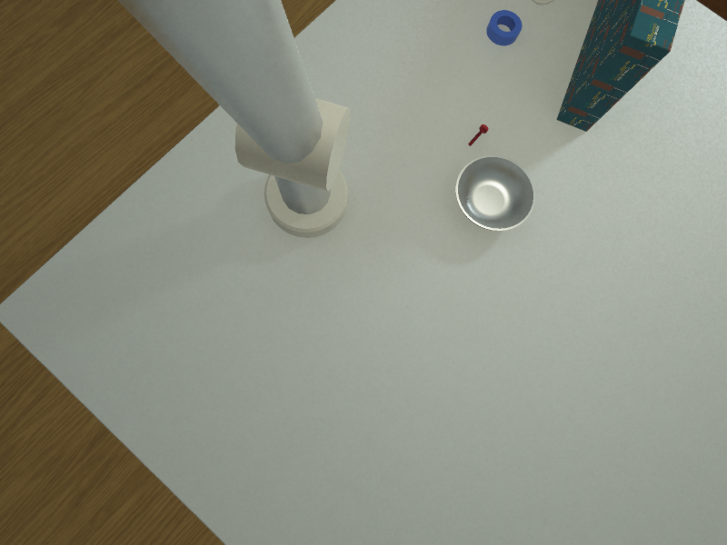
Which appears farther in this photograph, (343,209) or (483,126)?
(483,126)

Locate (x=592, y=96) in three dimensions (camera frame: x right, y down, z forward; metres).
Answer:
(0.348, -0.267, 0.642)

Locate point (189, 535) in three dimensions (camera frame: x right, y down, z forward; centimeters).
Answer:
(-54.9, 82.9, 133.3)

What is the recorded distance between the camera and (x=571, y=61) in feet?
2.44

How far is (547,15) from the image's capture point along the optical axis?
763 millimetres

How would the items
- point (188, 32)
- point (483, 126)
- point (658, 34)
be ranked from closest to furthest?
point (188, 32) < point (658, 34) < point (483, 126)

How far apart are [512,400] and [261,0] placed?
57.8 cm

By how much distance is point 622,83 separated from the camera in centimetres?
60.0

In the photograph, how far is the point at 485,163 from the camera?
26.25 inches

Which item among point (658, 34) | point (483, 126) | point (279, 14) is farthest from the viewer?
point (483, 126)

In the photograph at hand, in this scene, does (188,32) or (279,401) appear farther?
(279,401)

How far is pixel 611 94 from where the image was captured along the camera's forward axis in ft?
2.05

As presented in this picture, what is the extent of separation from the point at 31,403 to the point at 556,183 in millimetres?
1678

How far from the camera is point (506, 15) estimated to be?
0.73 meters

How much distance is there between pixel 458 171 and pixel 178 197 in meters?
0.44

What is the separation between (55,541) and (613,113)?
186.5 cm

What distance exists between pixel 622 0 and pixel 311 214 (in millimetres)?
561

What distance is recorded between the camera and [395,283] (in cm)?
64.0

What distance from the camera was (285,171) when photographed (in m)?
0.46

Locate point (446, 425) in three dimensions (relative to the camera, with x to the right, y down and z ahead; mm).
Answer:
(118, 217, 598)

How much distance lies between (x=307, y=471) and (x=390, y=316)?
0.794 feet

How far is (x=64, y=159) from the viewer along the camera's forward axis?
1585 mm
